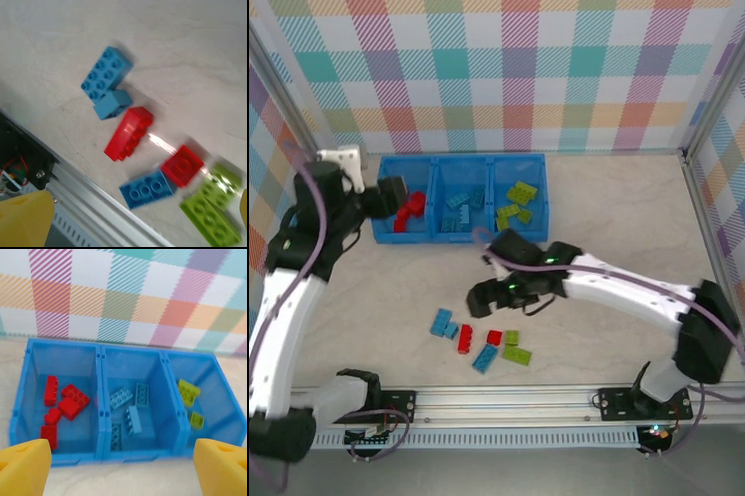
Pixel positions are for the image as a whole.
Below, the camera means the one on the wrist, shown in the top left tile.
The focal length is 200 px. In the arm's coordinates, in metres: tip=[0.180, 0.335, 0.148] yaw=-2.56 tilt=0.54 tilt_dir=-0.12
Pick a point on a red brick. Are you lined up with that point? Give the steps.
Red brick: pixel (128, 133)
Spot straight below the gripper: (199, 142)
Offset right in the picture ≈ -0.069 m
Offset up in the picture ≈ 0.012 m
Picture right, in the arm's axes = (cos(yaw), sin(yaw)) = (cos(-2.56), sin(-2.56)) = (-0.836, -0.549)
Picture up, in the arm's axes = (-sin(yaw), cos(yaw)) = (0.549, -0.836)
Move = offset right × picture right + offset up × picture up = -0.069 × (-0.836, -0.549) + 0.012 × (0.549, -0.836) = (0.064, 0.028) m
New position = tip + move = (0.180, 0.335) + (0.064, 0.028) = (0.244, 0.363) m
Length of the move = √(0.064² + 0.028²) = 0.070 m
Lined up (within 0.02 m)? 0.070 ≥ 0.02, so no
